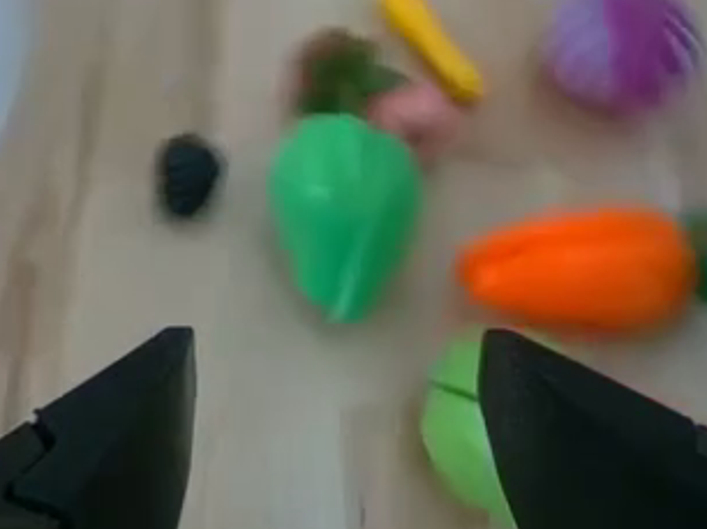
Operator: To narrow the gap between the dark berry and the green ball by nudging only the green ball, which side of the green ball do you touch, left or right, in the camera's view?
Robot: right
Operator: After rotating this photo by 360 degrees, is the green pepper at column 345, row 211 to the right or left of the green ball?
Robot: left
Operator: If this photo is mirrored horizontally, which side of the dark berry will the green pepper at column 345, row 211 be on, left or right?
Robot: left
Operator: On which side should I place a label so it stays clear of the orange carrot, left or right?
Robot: left
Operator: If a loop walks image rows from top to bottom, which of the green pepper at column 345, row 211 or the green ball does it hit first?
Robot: the green pepper
